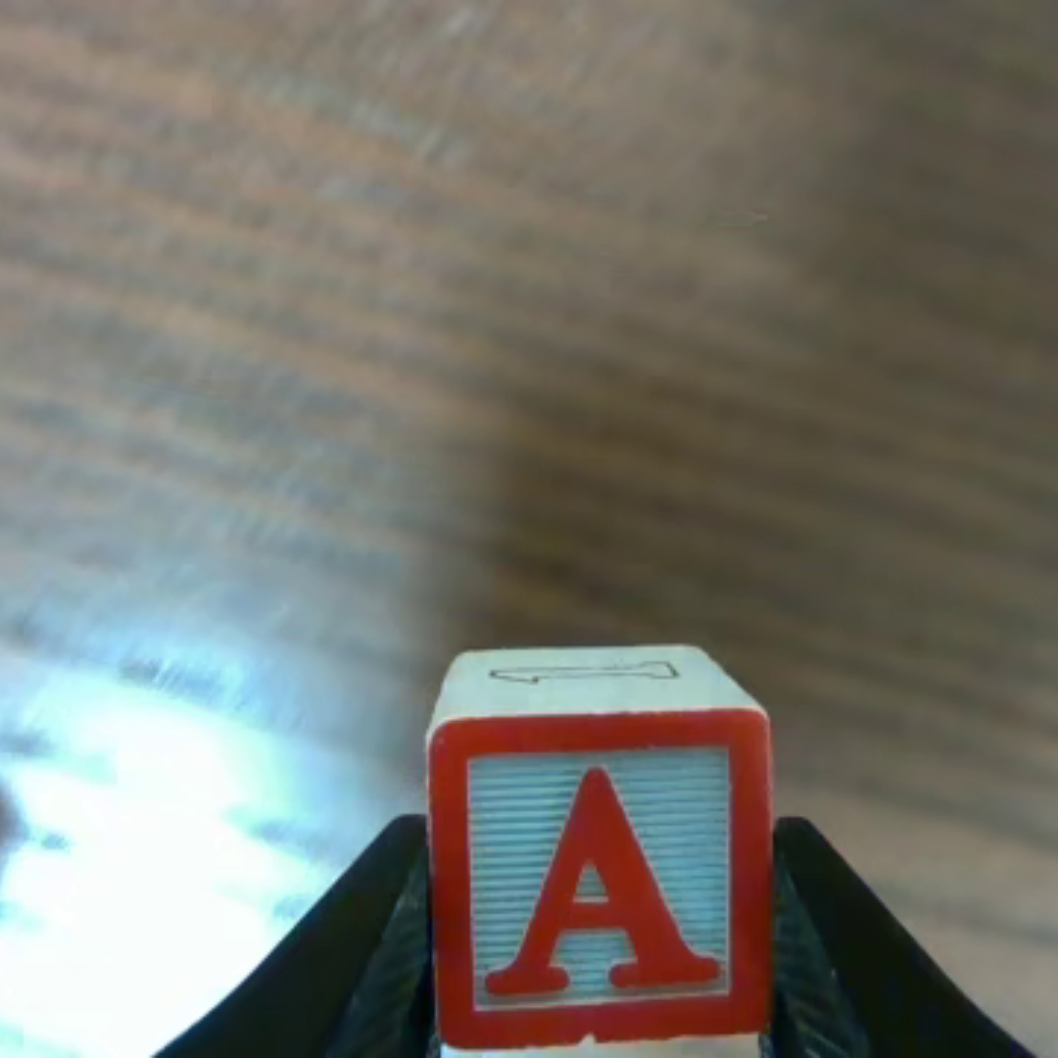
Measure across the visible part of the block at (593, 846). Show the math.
Real size ≈ 2.8 cm
Endpoints: (433, 851), (768, 842)
Size in pixels = √((768 - 433)² + (851 - 842)²) = 335 px
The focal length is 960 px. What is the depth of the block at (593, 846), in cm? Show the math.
Distance from the camera = focal length · real size / size in pixels = 960 · 2.8 / 335 = 8.0 cm
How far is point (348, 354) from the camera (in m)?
0.11
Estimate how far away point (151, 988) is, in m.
0.11
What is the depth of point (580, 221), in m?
0.11
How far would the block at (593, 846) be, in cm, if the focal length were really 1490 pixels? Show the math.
Distance from the camera = focal length · real size / size in pixels = 1490 · 2.8 / 335 = 12.5 cm
